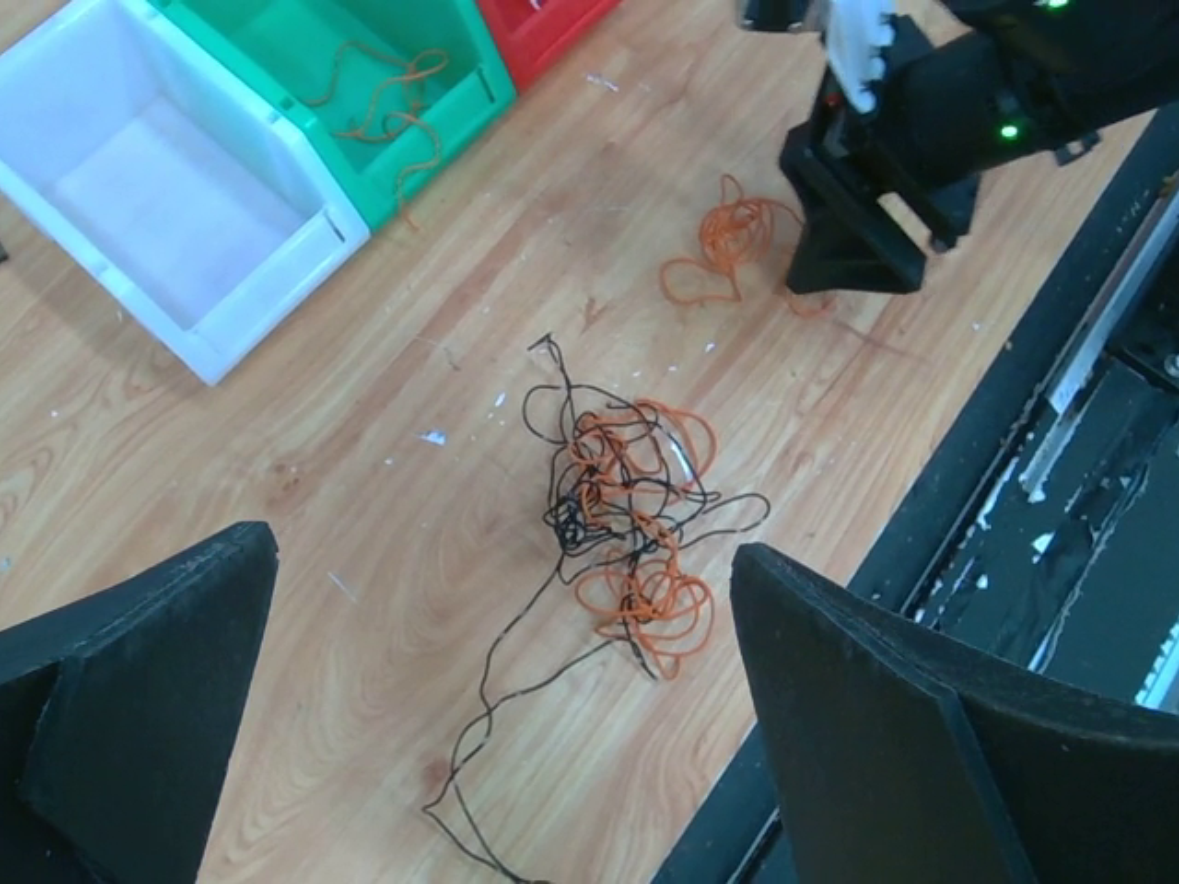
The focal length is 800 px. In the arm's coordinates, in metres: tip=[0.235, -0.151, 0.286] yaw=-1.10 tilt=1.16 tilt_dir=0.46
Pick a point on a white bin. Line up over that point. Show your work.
White bin: pixel (150, 164)
Where the gripper would land: (492, 634)
Offset right in the picture ≈ -0.209 m
Offset up in the picture ≈ 0.264 m
Picture right, in the arm's axes = (cos(yaw), sin(yaw)) = (cos(-1.10), sin(-1.10)) = (0.454, -0.891)
Picture up, in the arm's axes = (-sin(yaw), cos(yaw)) = (0.891, 0.454)
Move = offset right × picture right + offset up × picture up = -0.209 × (0.454, -0.891) + 0.264 × (0.891, 0.454) = (0.140, 0.306) m
New position = tip + move = (0.235, -0.151) + (0.140, 0.306) = (0.375, 0.155) m
Length of the move = √(0.140² + 0.306²) = 0.337 m
Lined up before moving (within 0.02 m)? 0.337 ≥ 0.02, so no
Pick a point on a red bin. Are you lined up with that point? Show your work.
Red bin: pixel (531, 45)
Where the gripper would land: (492, 634)
Offset right in the picture ≈ 0.014 m
Offset up in the picture ≈ 0.327 m
Picture right, in the arm's axes = (cos(yaw), sin(yaw)) = (cos(-1.10), sin(-1.10)) = (0.454, -0.891)
Picture up, in the arm's axes = (-sin(yaw), cos(yaw)) = (0.891, 0.454)
Move = offset right × picture right + offset up × picture up = 0.014 × (0.454, -0.891) + 0.327 × (0.891, 0.454) = (0.298, 0.136) m
New position = tip + move = (0.235, -0.151) + (0.298, 0.136) = (0.533, -0.015) m
Length of the move = √(0.298² + 0.136²) = 0.328 m
Lined up (within 0.02 m)? 0.328 ≥ 0.02, so no
